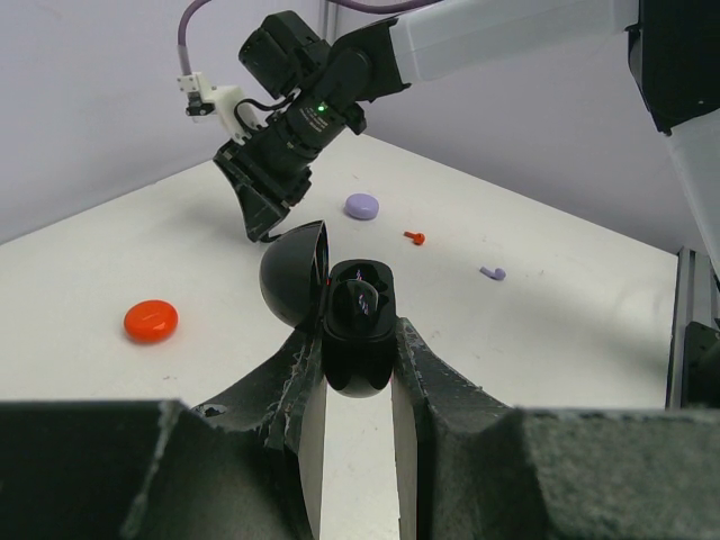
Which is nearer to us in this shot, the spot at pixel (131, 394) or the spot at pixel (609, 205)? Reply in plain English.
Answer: Closer: the spot at pixel (131, 394)
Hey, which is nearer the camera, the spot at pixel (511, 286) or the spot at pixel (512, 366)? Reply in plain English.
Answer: Pretty sure it's the spot at pixel (512, 366).
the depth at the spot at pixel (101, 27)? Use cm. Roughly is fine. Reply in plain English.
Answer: The depth is 52 centimetres.
